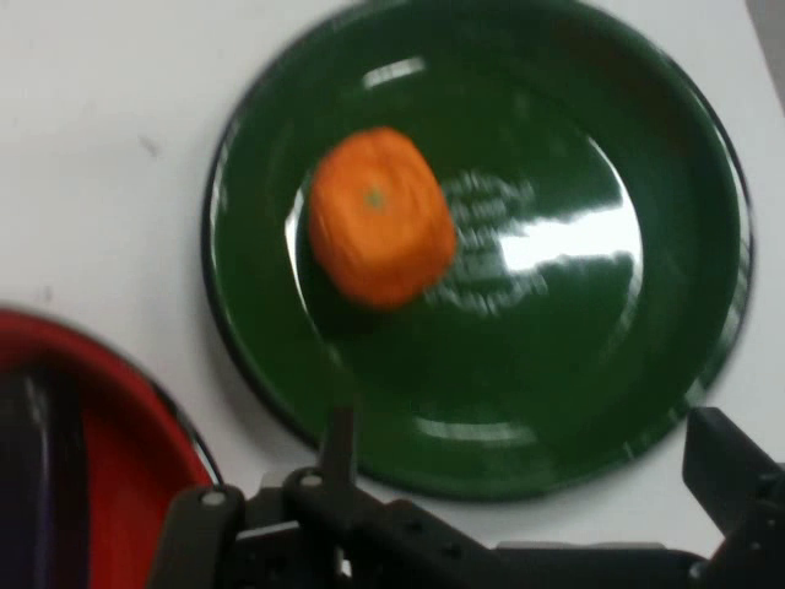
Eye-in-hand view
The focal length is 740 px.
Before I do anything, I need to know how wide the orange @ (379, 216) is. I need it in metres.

0.057 m.

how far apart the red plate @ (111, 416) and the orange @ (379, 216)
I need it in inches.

5.2 in.

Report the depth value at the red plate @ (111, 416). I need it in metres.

0.293 m.

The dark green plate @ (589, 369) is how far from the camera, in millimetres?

313 mm.

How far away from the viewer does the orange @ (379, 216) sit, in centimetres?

28.5 cm.

